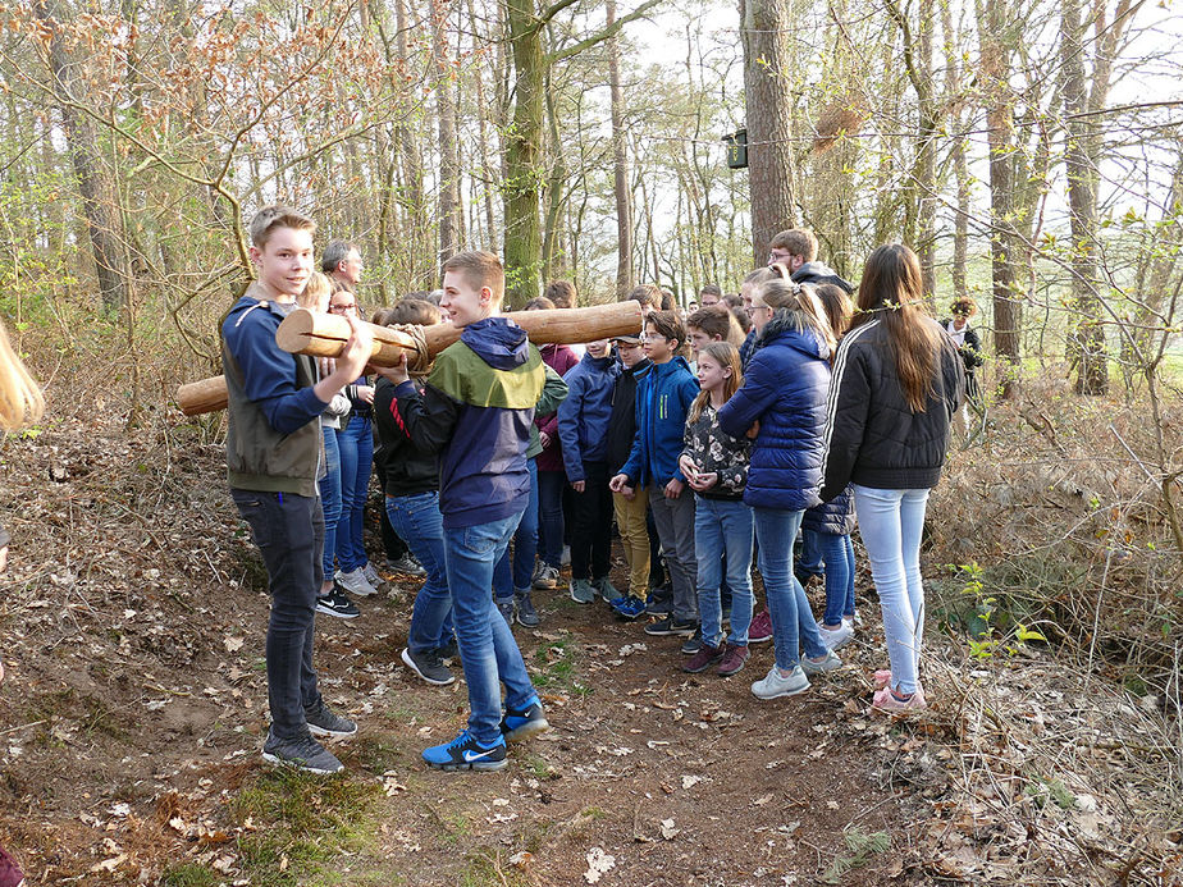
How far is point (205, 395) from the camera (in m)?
4.27
